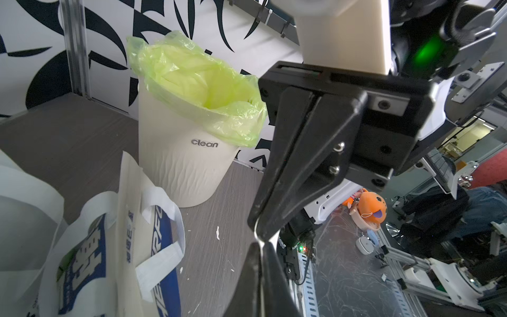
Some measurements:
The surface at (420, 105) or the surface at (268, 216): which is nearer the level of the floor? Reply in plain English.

The one that's lower is the surface at (268, 216).

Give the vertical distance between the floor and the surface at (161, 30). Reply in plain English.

The surface at (161, 30) is 0.272 m above the floor.

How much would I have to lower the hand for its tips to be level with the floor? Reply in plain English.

The fingertips are 0.355 m off the floor.

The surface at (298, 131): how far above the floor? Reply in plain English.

Relative to the floor, the height of the surface at (298, 131) is 0.409 m.

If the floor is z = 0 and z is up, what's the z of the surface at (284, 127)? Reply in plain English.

Relative to the floor, the height of the surface at (284, 127) is 0.406 m.

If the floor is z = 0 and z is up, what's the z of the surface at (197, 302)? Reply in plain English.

The surface at (197, 302) is 0.000 m above the floor.

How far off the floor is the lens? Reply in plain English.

The camera is 0.444 m above the floor.

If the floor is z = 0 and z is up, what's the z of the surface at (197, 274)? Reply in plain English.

Measured up from the floor, the surface at (197, 274) is at 0.000 m.

